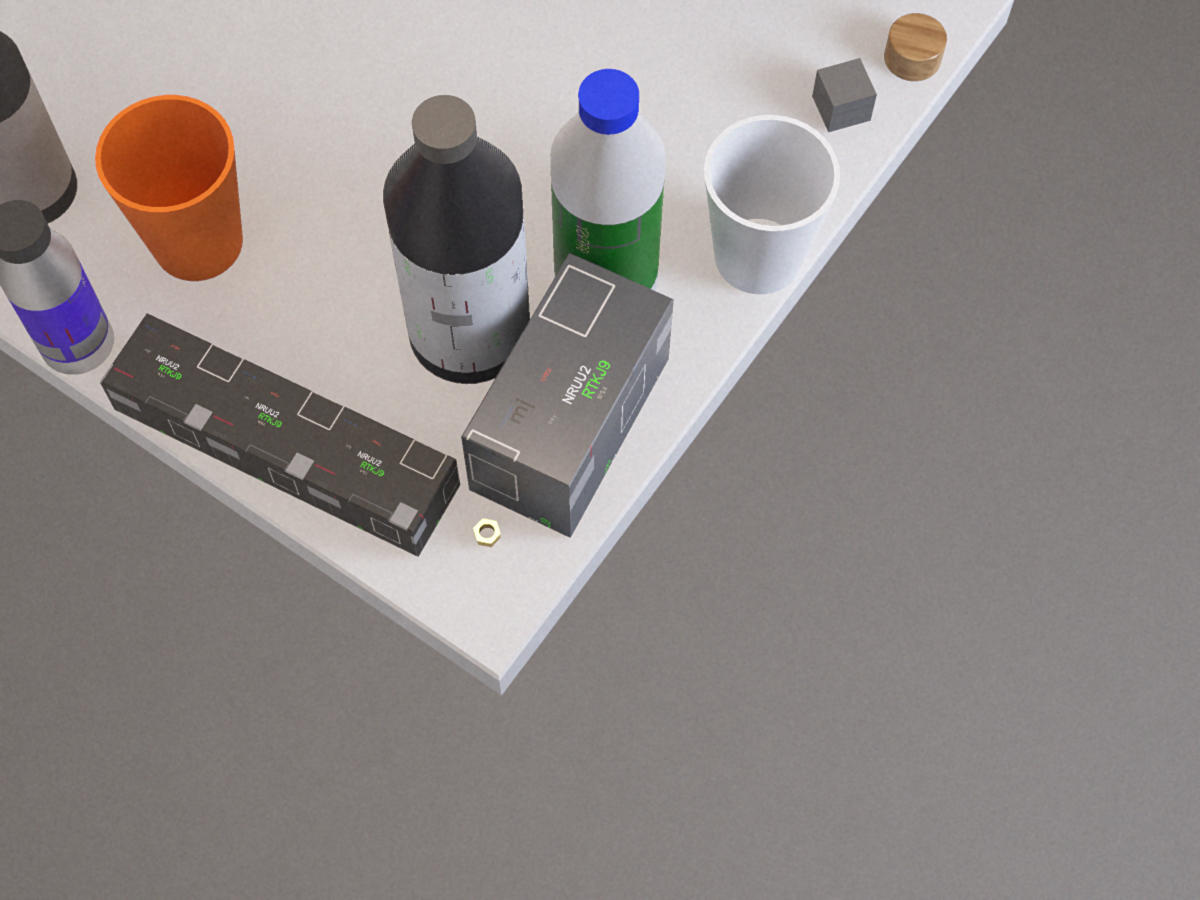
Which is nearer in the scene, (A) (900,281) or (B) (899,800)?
(B) (899,800)

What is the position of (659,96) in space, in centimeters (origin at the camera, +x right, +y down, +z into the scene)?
(3.6, -21.3, 114.3)

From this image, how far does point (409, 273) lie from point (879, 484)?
3.191 ft

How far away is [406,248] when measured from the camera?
94.2cm

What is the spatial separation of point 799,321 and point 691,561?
11.24 inches

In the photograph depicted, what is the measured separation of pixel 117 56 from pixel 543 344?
1.179 ft

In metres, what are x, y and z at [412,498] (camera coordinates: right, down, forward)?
(-0.098, 0.025, 0.995)

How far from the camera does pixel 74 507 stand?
6.046 feet

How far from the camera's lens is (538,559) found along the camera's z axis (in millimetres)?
1020

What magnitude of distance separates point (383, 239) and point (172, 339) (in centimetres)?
14.2

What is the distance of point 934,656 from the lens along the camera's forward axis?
1785 mm

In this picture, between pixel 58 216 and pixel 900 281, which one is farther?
pixel 900 281

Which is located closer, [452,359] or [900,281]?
[452,359]

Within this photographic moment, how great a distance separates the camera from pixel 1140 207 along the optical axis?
1987mm

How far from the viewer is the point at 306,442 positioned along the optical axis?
100.8 cm

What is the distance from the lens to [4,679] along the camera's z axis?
1772 millimetres

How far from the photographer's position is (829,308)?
1.936m

